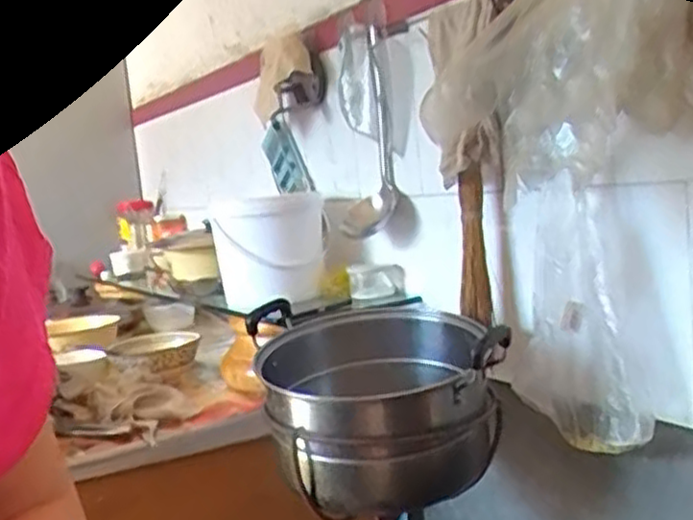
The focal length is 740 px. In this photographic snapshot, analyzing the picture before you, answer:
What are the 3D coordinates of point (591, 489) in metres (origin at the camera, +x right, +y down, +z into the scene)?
(0.359, 0.336, 1.084)

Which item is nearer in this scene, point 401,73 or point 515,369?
point 515,369

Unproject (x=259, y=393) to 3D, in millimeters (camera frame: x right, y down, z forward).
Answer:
(-163, 251, 1387)

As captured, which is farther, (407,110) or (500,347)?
(407,110)

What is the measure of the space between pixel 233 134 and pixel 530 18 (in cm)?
129.8

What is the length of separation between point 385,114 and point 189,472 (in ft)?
2.450

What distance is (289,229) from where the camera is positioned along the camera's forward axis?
1449 millimetres

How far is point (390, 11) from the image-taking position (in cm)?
132.5

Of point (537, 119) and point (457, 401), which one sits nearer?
point (537, 119)

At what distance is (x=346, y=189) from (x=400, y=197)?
18.8 cm

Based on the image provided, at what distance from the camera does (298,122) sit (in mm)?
1656

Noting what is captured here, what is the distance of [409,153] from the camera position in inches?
51.47

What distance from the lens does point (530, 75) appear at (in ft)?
2.705

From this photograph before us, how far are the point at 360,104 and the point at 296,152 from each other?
0.935 feet

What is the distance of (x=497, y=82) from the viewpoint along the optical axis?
0.835 metres

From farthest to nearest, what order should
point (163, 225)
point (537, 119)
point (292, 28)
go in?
point (163, 225) > point (292, 28) > point (537, 119)

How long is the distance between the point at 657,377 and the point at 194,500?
2.806 ft

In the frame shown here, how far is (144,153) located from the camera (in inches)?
107.55

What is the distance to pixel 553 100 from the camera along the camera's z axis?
2.588 ft

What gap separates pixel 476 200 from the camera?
1.112m

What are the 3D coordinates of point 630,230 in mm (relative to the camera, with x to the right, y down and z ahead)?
(365, -38, 953)

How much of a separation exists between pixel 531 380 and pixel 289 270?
1.811ft

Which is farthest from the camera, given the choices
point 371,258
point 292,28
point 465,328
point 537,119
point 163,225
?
point 163,225
